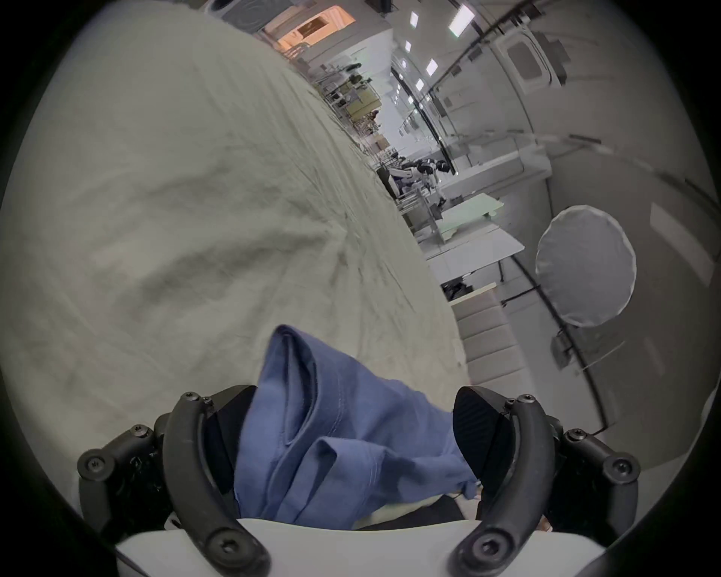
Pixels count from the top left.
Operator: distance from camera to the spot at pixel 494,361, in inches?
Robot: 40.4 inches
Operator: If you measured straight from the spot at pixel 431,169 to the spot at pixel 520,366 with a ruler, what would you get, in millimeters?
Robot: 3998 millimeters
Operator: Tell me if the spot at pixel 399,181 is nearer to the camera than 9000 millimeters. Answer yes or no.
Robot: Yes
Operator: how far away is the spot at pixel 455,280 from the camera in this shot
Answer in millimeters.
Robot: 3062 millimeters
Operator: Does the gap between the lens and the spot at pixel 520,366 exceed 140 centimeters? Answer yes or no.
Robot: No
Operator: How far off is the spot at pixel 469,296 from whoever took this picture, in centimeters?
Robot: 150.1 centimeters
